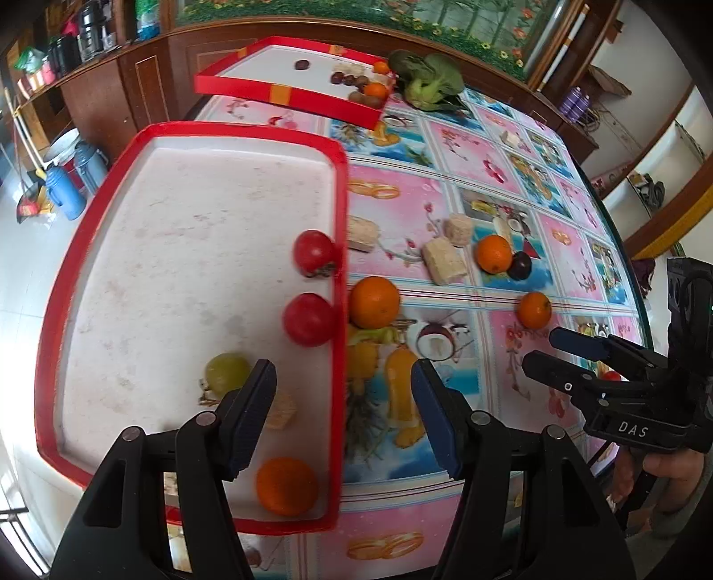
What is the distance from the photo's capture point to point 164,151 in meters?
0.21

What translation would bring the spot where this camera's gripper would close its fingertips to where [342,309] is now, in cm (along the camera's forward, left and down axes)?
(3.0, 0.0, -2.5)

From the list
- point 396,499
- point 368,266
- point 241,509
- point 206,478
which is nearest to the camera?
point 206,478

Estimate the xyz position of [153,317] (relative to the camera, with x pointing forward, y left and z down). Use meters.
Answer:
(0.150, 0.126, 0.017)

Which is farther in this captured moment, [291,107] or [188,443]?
[291,107]

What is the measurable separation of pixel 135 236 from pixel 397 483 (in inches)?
10.34

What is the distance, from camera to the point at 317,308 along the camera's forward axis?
6.23 inches

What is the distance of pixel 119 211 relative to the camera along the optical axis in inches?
6.69

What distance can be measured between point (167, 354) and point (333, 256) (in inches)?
4.97

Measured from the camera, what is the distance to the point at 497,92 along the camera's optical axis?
3.169ft

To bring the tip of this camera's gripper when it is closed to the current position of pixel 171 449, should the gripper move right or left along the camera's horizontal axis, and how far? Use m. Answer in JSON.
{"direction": "left", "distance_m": 0.052}

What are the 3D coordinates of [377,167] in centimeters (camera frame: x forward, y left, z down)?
(26.2, -3.6, -12.9)

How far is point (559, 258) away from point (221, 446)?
390 millimetres

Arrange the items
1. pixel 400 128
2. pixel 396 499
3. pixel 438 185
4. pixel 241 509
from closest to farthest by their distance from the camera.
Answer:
pixel 241 509
pixel 396 499
pixel 438 185
pixel 400 128

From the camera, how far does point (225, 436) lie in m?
0.07

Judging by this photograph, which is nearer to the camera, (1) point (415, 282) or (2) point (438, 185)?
(1) point (415, 282)

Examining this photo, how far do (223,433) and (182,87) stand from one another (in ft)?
4.91

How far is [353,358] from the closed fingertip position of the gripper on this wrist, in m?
0.05

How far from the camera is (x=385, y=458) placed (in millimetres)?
154

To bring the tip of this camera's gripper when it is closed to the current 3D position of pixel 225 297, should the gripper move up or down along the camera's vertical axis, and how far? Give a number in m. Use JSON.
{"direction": "up", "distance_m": 0.032}

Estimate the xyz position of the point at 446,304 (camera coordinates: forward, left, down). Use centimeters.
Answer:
(21.1, -8.4, 1.0)

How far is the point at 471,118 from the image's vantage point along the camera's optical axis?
0.39 metres

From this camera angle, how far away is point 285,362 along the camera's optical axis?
16.5cm

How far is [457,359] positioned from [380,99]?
32.1cm

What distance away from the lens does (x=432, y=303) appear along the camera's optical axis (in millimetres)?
209

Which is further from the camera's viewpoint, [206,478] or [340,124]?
[340,124]

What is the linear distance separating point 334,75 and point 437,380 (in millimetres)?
418
